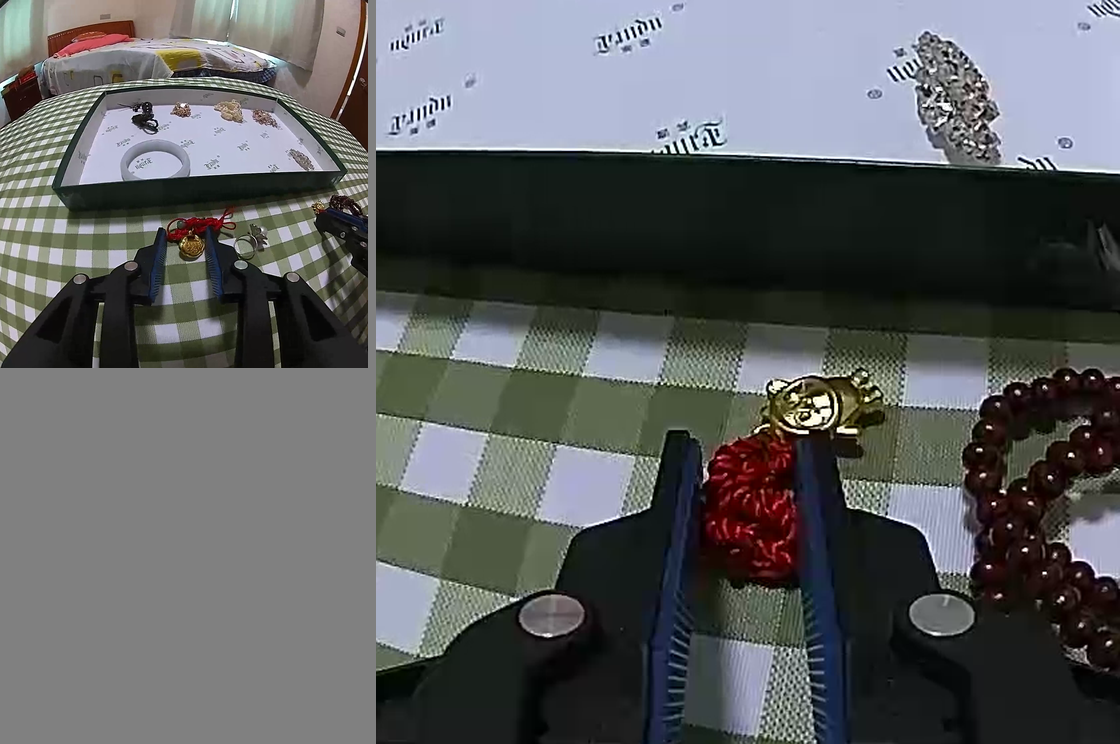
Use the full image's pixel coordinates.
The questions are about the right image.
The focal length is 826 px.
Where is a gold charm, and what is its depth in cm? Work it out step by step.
Pixel: (816, 403)
Opposite edges: (765, 394), (884, 415)
Span in pixels = sqrt((884 - 765)**2 + (415 - 394)**2) = 121 px
Physical span ~ 2.0 cm
Depth = focal length * physical span / span in pixels = 826 * 2.0 / 121 = 13.7 cm
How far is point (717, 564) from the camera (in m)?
0.121
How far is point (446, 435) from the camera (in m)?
0.143
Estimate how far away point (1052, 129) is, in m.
0.167
